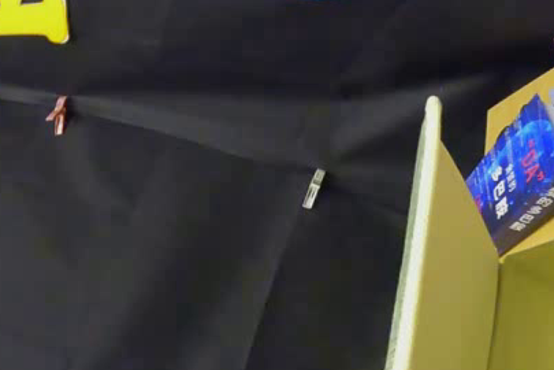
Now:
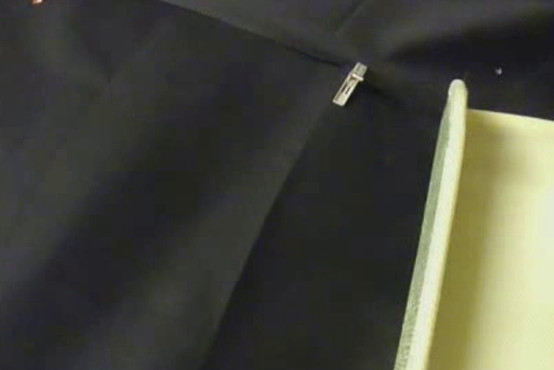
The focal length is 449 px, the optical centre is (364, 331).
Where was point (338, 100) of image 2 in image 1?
[307, 204]
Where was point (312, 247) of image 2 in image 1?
[303, 319]
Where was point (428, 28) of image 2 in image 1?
[364, 129]
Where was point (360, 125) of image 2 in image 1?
[327, 219]
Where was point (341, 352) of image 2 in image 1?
out of view
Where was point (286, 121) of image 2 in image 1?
[270, 225]
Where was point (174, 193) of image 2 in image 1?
[197, 290]
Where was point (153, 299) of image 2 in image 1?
[192, 367]
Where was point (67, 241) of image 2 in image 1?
[124, 330]
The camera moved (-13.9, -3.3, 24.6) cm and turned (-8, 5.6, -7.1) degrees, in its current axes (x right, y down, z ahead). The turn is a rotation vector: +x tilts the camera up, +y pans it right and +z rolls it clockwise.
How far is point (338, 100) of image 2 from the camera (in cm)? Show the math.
Match in image 1: (307, 204)
Lens distortion: too large to triangulate
Depth by eye ≈ 74.8 cm
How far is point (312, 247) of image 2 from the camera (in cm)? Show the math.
Match in image 1: (303, 319)
Lens distortion: too large to triangulate
Depth by eye ≈ 76.2 cm
